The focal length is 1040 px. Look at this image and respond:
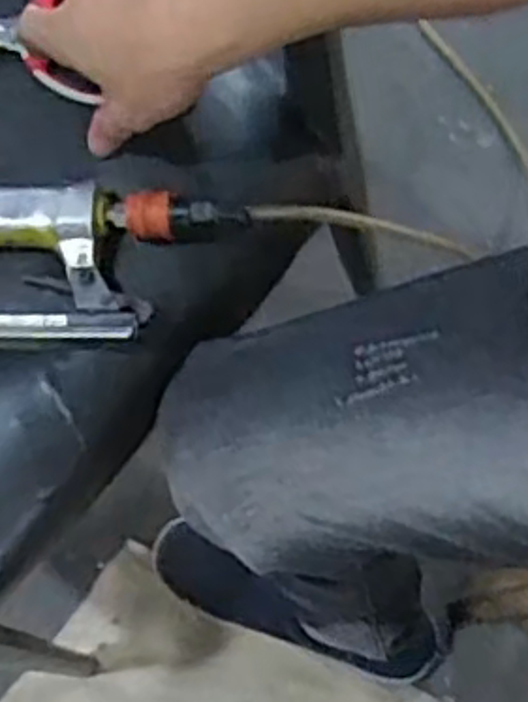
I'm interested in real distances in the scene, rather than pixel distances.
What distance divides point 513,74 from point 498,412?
698mm

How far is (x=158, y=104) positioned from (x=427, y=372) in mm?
213

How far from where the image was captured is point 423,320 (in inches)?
21.40

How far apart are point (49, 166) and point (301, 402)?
25.6 centimetres

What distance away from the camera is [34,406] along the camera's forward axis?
0.650 metres

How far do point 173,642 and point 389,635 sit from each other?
0.264 metres

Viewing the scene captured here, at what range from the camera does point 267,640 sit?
99.1 cm

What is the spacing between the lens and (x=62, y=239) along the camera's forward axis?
25.28 inches

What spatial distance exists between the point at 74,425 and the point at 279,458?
150 mm

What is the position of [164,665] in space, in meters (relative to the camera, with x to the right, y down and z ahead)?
(-0.097, 0.308, 1.034)

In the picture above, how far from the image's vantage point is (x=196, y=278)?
64.9 centimetres

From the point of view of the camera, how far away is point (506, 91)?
1.124 m

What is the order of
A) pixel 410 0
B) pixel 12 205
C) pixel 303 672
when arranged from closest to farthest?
pixel 410 0 → pixel 12 205 → pixel 303 672

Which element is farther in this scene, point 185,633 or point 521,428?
point 185,633

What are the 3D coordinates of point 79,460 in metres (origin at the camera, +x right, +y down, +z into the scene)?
(-0.111, 0.066, 0.637)

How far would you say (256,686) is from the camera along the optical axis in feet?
3.275

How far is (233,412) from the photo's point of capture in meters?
0.566

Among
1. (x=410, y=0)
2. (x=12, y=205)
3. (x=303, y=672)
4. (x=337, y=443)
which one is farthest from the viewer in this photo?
(x=303, y=672)

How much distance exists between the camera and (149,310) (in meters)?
0.631

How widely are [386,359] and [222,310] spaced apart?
0.154 metres

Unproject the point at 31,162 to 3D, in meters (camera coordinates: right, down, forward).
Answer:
(-0.152, -0.123, 0.685)

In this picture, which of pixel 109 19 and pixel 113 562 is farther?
pixel 113 562

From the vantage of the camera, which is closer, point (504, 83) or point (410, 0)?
point (410, 0)
